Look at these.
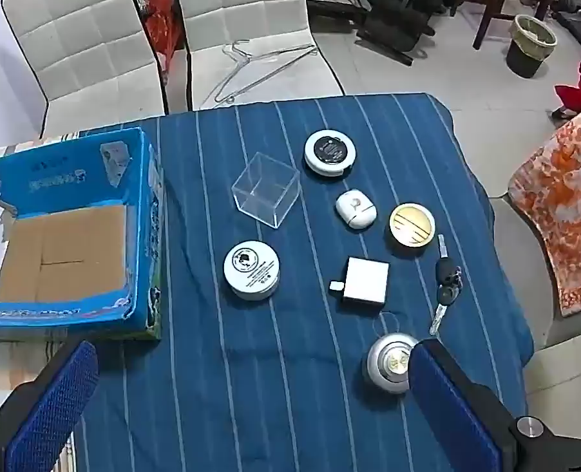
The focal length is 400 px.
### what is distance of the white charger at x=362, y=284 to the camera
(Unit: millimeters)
484 mm

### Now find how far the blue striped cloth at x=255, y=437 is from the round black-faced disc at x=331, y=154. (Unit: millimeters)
396 mm

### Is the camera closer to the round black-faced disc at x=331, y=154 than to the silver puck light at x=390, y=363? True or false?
false

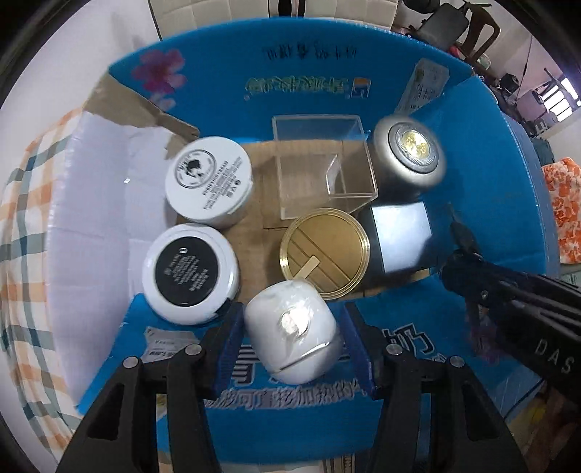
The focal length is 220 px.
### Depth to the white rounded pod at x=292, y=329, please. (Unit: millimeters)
91 mm

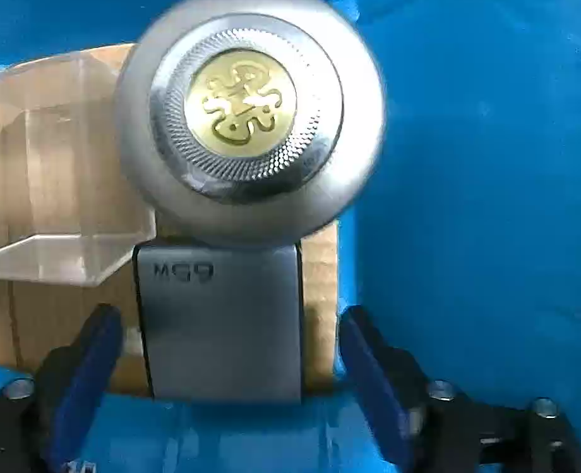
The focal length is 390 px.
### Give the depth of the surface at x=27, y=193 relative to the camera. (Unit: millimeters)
133 mm

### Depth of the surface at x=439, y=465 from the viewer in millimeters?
60 mm

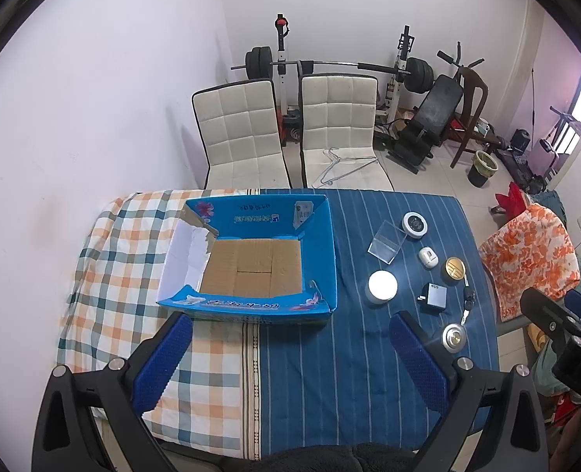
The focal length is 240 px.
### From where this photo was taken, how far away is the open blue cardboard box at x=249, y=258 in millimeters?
551 mm

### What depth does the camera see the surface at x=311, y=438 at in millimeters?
338 mm

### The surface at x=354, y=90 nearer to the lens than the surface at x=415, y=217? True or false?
false

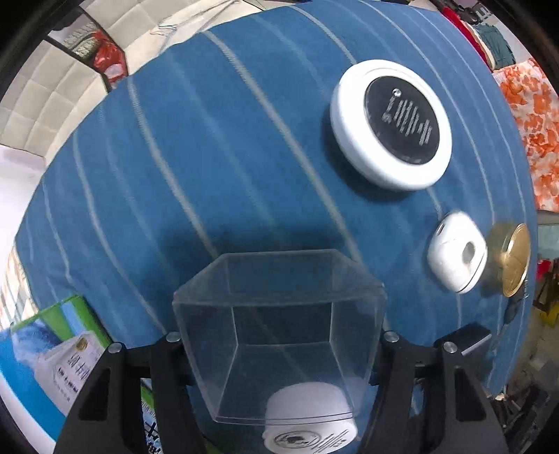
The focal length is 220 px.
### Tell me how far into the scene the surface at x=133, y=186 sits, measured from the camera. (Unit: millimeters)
131 mm

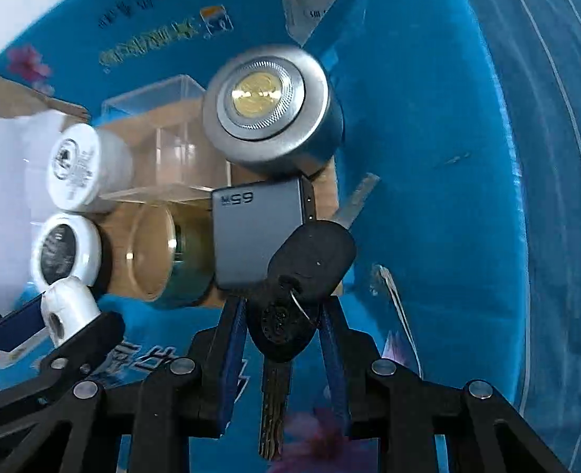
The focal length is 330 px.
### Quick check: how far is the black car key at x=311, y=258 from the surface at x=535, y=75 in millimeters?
209 mm

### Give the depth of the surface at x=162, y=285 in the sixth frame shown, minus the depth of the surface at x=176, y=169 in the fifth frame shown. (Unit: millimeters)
34 mm

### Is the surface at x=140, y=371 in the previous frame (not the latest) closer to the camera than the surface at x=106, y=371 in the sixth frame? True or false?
true

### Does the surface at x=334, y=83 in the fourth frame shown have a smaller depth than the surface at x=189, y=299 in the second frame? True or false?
false

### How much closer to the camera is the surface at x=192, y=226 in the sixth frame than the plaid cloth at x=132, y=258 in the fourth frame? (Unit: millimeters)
393 mm

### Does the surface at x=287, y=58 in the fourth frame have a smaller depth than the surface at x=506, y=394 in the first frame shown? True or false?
false

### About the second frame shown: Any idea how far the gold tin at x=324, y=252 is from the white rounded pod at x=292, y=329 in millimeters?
67 mm

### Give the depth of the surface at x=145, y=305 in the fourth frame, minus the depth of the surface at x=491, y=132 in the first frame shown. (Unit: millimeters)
-1025 mm

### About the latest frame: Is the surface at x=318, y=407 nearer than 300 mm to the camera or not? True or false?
true

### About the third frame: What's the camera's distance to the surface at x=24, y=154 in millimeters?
130 mm

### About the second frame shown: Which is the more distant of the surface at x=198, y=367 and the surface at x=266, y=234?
the surface at x=266, y=234

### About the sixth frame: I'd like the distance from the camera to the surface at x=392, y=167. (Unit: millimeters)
133 mm

